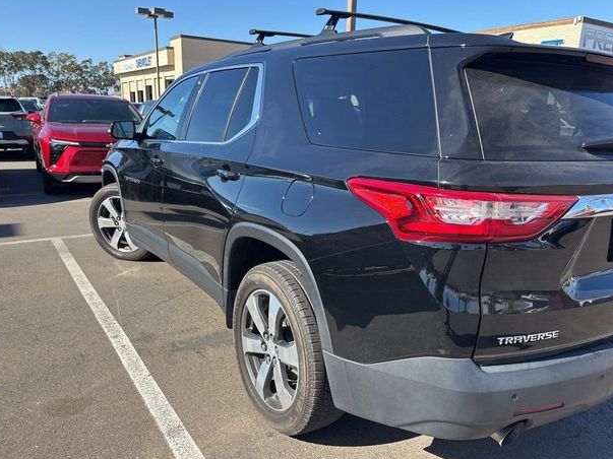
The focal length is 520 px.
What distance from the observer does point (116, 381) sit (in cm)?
315

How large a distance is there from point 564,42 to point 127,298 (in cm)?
2127

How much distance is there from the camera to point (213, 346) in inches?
144

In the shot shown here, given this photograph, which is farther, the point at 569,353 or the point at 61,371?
the point at 61,371

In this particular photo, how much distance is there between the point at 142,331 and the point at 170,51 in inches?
1731

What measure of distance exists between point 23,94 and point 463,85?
8632cm

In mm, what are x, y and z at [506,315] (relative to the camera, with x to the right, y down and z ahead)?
(705, 302, 1821)

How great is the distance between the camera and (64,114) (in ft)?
30.8

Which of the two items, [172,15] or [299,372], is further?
[172,15]

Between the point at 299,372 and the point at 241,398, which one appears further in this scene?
the point at 241,398

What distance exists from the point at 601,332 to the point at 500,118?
942mm

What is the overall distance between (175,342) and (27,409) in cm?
105

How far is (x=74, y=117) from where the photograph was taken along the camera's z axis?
9374 mm

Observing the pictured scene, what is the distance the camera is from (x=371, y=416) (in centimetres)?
210

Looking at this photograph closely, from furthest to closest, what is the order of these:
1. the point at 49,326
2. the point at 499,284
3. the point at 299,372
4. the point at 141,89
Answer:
the point at 141,89
the point at 49,326
the point at 299,372
the point at 499,284

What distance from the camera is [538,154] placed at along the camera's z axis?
1.92 meters

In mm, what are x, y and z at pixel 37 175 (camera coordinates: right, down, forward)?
(-6164, -1244, 11996)

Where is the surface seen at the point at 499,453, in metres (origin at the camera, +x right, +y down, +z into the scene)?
(0.96, 1.12, 2.57)

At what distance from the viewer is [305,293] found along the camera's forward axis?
2.34 metres

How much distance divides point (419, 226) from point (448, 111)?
1.48 ft

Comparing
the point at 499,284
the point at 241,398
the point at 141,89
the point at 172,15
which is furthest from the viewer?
the point at 141,89

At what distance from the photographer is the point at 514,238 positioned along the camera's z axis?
1.78 meters

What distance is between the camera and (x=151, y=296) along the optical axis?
4.58 meters
